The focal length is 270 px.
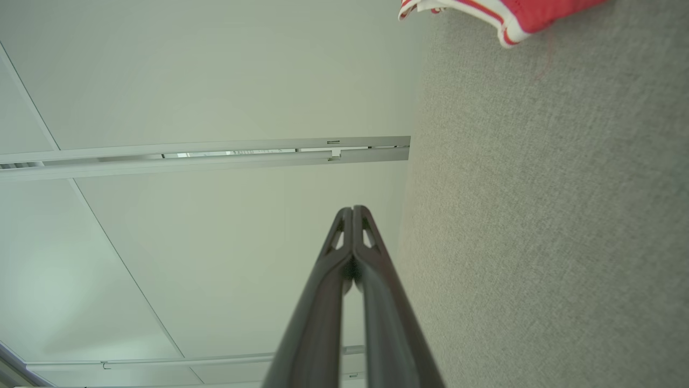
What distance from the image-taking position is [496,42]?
18.9 cm

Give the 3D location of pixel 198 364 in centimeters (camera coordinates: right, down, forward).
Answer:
(-68.9, 80.0, 121.7)

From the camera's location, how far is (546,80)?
0.148m

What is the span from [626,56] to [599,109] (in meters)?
0.024

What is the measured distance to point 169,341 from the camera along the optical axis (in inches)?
43.91

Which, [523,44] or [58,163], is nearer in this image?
[523,44]

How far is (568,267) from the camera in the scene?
0.143 metres

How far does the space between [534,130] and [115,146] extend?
898 mm

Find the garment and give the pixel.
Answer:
(516, 14)

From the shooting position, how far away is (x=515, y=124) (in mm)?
175

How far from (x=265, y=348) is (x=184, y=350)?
349mm

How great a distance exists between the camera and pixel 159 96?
2.087 feet

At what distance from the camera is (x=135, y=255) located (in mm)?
866

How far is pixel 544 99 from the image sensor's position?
0.150m

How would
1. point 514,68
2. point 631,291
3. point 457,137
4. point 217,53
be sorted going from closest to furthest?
point 631,291 < point 514,68 < point 457,137 < point 217,53

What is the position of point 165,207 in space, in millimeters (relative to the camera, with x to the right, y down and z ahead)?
(-539, 42, 786)

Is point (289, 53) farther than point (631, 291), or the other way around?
point (289, 53)

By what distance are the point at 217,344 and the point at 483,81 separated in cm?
137.5
